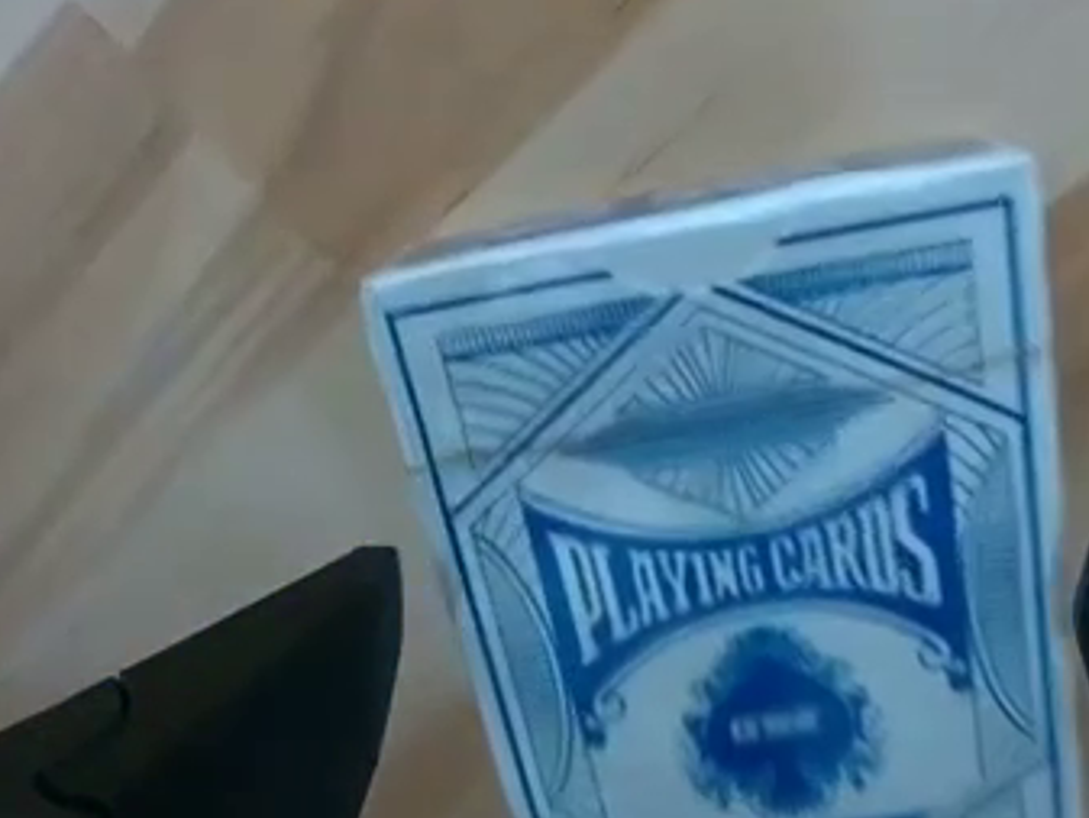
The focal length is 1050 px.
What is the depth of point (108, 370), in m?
0.12
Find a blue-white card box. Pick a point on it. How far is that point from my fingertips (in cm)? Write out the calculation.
Where the fingertips would meet: pixel (743, 584), depth ~ 11.0 cm
Blue-white card box: pixel (702, 392), depth ~ 10.1 cm
Ahead = object depth - fingertip depth = 10.1 - 11.0 = -0.9 cm
Right of the fingertips ~ -0.5 cm
Down from the fingertips ~ -2.0 cm
Straight-line distance = sqrt(ahead**2 + right**2 + down**2) = sqrt((-0.9)**2 + (-0.5)**2 + (-2.0)**2) = 2.2 cm
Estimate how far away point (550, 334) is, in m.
0.10
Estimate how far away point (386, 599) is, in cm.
10.1
